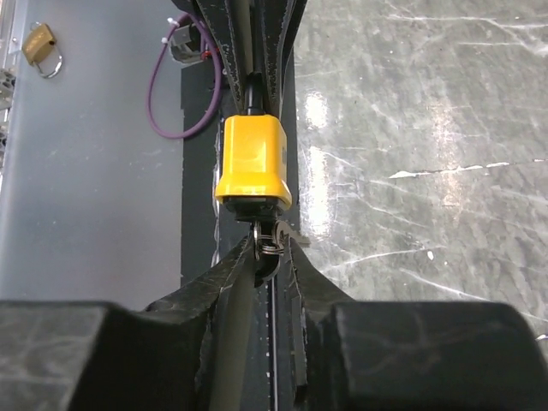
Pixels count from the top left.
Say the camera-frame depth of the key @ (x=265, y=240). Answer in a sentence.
The key @ (x=265, y=240) sits about 150 mm away.

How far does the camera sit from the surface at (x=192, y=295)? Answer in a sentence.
It's 84 mm away.

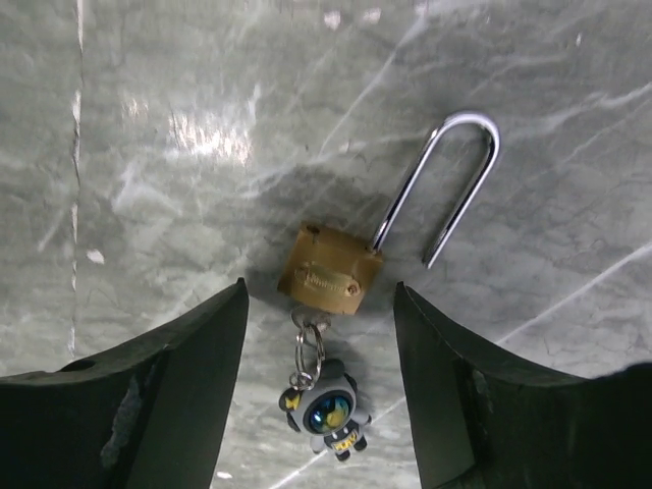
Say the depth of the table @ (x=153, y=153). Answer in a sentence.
The table @ (x=153, y=153) sits about 131 mm away.

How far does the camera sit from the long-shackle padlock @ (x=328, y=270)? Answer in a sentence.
It's 134 mm away.

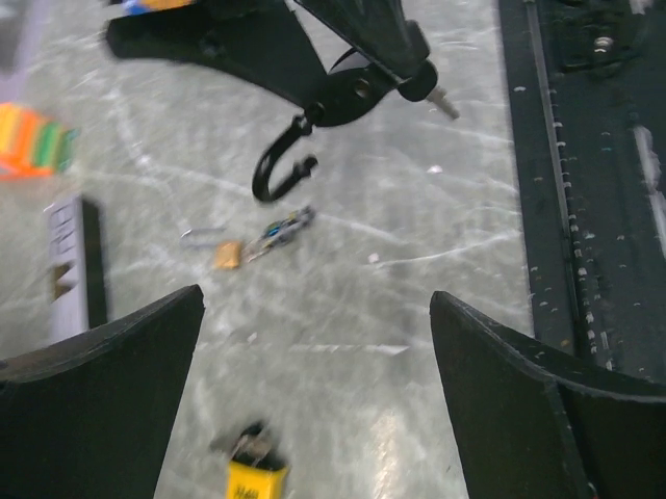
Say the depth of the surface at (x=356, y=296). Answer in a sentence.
The surface at (x=356, y=296) sits about 385 mm away.

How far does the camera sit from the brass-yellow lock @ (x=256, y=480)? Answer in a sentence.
It's 332 mm away.

